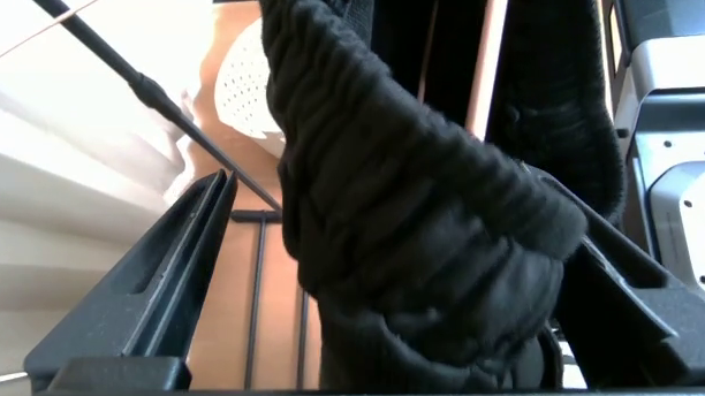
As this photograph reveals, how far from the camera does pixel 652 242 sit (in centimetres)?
34.6

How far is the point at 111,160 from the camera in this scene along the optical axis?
1.068m

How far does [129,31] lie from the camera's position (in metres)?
1.119

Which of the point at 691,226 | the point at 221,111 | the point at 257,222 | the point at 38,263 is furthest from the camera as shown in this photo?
the point at 257,222

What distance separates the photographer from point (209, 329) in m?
1.250

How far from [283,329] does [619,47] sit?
1137mm

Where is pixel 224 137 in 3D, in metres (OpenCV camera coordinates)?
(-0.499, -0.234, 1.445)

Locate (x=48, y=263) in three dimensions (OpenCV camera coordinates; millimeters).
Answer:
(-677, 145, 816)

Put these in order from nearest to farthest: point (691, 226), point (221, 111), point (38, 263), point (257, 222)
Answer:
point (691, 226) → point (38, 263) → point (221, 111) → point (257, 222)

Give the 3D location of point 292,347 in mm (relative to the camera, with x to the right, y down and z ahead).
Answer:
(-197, 482, 1213)

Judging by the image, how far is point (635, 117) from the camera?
1.223 ft

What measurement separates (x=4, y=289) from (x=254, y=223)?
0.704 metres

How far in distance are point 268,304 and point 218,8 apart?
129.0cm

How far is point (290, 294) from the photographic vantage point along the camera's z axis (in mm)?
1259

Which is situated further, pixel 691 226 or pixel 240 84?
pixel 240 84

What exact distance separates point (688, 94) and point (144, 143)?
1274mm

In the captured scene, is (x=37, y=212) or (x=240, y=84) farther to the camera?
(x=240, y=84)

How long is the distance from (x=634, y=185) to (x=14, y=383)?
3.430 feet

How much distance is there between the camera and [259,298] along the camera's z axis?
1.263 m

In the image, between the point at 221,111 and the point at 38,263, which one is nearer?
the point at 38,263

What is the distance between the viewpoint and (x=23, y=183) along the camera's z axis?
2.514 ft

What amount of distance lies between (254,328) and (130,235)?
1.593 ft

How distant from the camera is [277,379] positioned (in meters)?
1.187
